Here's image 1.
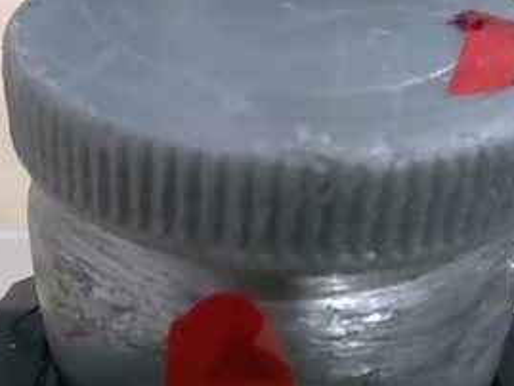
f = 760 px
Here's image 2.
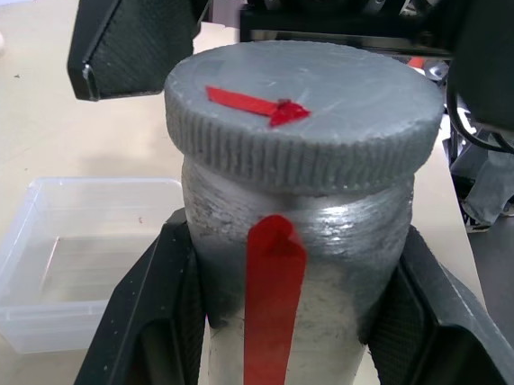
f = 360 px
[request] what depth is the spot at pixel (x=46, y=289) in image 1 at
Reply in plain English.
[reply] Relative to the camera, the spot at pixel (x=46, y=289) in image 1 sits at a depth of 66 mm.
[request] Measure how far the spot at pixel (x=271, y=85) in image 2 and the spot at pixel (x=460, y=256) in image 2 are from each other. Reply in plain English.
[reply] Going straight from the spot at pixel (x=271, y=85) in image 2 to the spot at pixel (x=460, y=256) in image 2 covers 294 mm.
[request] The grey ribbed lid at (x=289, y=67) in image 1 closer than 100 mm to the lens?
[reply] Yep
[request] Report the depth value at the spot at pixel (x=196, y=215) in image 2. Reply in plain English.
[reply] The distance from the camera to the spot at pixel (x=196, y=215) in image 2 is 64 mm.
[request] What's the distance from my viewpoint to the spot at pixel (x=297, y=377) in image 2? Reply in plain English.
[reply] In camera coordinates, the spot at pixel (x=297, y=377) in image 2 has a depth of 75 mm.
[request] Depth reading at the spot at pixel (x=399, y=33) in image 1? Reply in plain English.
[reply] The distance between the lens and the spot at pixel (x=399, y=33) in image 1 is 67 mm.
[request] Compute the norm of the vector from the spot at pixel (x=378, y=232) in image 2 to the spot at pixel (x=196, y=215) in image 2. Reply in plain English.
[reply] A straight line from the spot at pixel (x=378, y=232) in image 2 to the spot at pixel (x=196, y=215) in image 2 would be 32 mm long.
